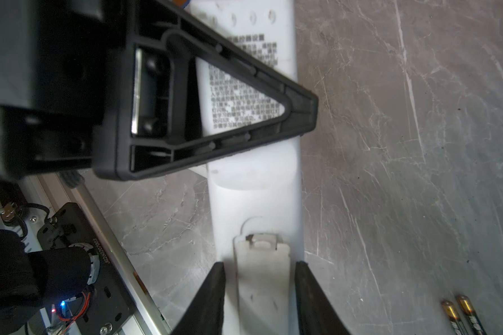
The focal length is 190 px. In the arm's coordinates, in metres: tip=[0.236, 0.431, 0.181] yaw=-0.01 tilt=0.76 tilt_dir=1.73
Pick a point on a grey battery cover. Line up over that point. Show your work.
Grey battery cover: pixel (262, 291)
Spot straight below the gripper: (262, 271)
Gap right in the picture ≈ 0.000 m
Gap up in the picture ≈ -0.008 m
Picture right, in the arm's axes = (cos(yaw), sin(yaw)) = (cos(-0.01), sin(-0.01)) = (1.000, -0.010)
Picture up, in the arm's axes = (-sin(yaw), cos(yaw)) = (0.010, 1.000)
Move = gap right * picture right + gap up * picture up = 0.000 * (1.000, -0.010) + (-0.008) * (0.010, 1.000) = (0.000, -0.008) m
New position = tip + move = (0.236, 0.431) + (0.000, -0.008) = (0.236, 0.423) m
Distance to move = sqrt(0.000^2 + (-0.008)^2) = 0.008 m
Already lined up (within 0.02 m)? 0.008 < 0.02, so yes
